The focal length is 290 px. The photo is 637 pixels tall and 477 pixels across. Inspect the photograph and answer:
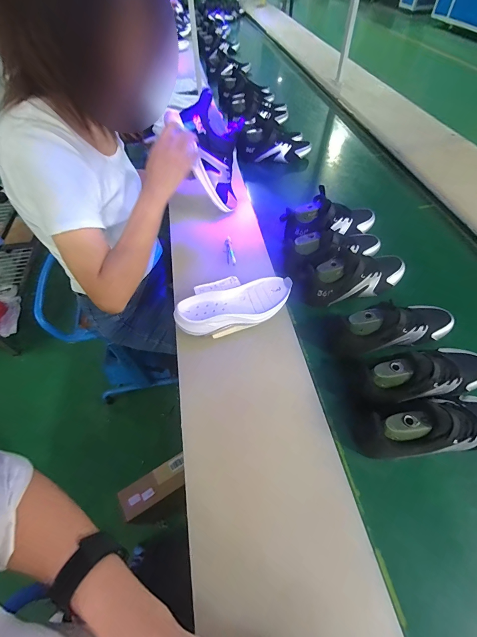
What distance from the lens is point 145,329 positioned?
82.2 cm

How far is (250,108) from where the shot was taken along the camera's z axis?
44.59 inches

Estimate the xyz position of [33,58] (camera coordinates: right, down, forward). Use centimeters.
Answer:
(-30.8, -39.0, 43.9)

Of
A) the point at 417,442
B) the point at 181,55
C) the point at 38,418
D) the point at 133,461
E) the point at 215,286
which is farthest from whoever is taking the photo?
the point at 181,55

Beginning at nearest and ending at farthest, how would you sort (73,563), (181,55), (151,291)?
(73,563)
(151,291)
(181,55)

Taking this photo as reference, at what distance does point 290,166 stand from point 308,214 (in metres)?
0.407

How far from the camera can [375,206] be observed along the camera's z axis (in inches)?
36.33

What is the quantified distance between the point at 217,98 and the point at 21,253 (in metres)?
1.412

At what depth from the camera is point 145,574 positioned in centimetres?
43.9

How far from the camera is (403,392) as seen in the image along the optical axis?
19.04 inches

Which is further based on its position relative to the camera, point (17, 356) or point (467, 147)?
point (17, 356)

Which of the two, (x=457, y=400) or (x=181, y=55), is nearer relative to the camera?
(x=457, y=400)

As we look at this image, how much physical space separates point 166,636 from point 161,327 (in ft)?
2.124

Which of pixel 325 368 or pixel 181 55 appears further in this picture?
pixel 181 55

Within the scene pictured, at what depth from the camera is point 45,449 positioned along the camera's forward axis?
1.251 meters

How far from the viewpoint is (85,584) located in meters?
0.256

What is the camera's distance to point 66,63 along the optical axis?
492 mm

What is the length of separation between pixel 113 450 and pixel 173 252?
91.3 cm

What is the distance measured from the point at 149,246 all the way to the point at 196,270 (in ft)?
0.467

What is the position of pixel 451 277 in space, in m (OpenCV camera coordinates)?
(0.542, -0.104, 0.742)

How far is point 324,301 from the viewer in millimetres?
650

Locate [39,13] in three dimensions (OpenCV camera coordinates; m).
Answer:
(-0.278, -0.425, 0.408)

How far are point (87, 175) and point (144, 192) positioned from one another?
0.101 metres
